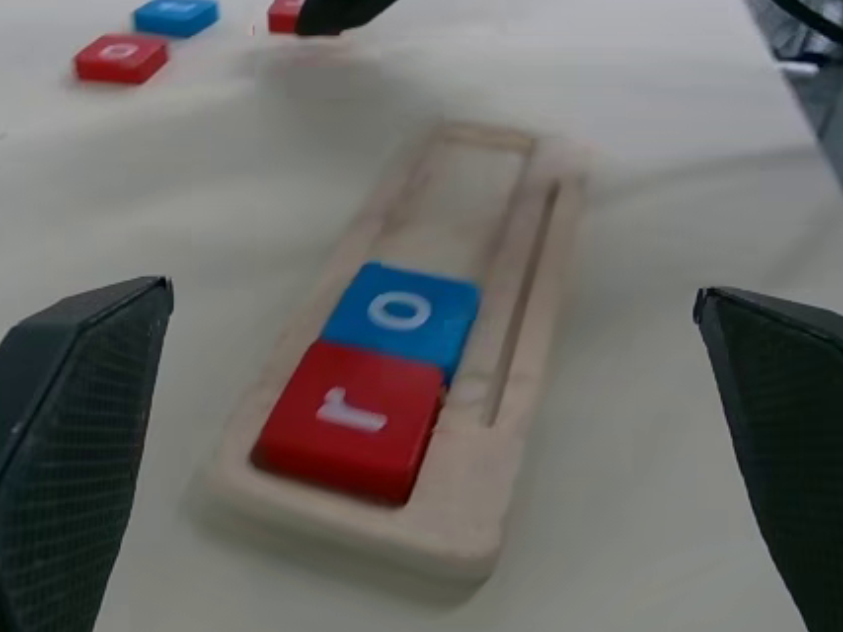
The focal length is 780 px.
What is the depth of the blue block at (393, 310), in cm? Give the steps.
Physical size ≈ 3.4 cm
Endpoints: (344, 293), (467, 336)
Size in pixels = √((467 − 344)² + (336 − 293)²) = 130 px
Distance = focal length × physical size / size in pixels = 780 × 3.4 / 130 = 20.4 cm
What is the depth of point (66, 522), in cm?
6.9
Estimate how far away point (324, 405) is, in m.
0.168
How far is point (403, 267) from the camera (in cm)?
22.3
